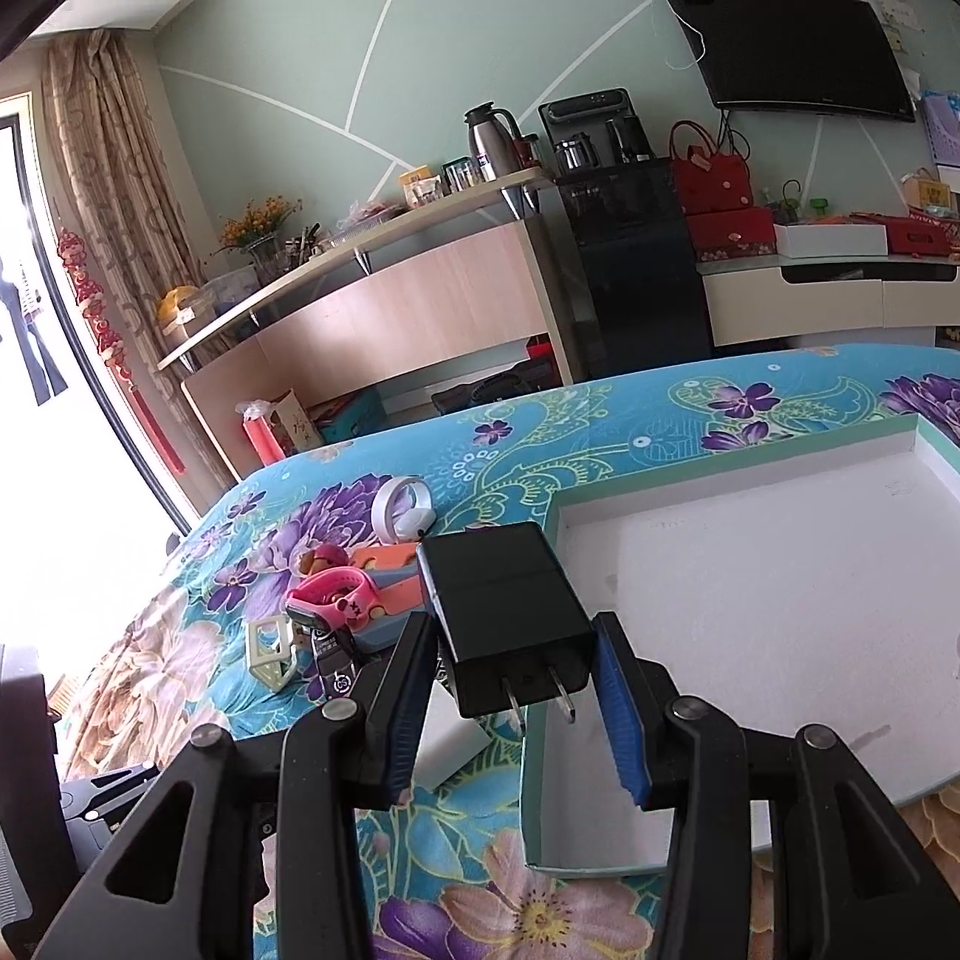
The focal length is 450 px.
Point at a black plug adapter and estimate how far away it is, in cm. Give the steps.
Position in the image: (502, 613)
Opposite edges: (441, 629), (576, 598)
Size in the image = √((576 − 441)² + (629 − 598)²) = 139 px
Actual size ≈ 3.7 cm
Distance = focal length × actual size ÷ size in the image = 450 × 3.7 ÷ 139 = 12.0 cm
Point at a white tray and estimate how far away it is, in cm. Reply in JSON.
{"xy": [792, 583], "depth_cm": 21.1}
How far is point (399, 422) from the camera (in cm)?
185.5
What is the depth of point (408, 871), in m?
0.155
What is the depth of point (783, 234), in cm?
102.9
